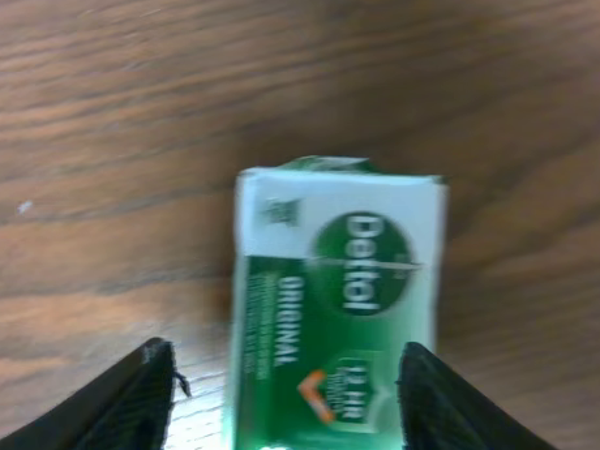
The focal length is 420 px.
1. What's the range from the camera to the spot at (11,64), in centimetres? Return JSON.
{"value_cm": 14.3}
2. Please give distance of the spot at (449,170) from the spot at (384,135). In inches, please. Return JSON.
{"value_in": 1.0}
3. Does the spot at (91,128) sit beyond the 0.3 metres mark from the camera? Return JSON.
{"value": false}
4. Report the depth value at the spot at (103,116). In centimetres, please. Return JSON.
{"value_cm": 14.3}
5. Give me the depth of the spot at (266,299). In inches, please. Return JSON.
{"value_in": 4.3}
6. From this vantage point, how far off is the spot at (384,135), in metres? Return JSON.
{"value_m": 0.144}
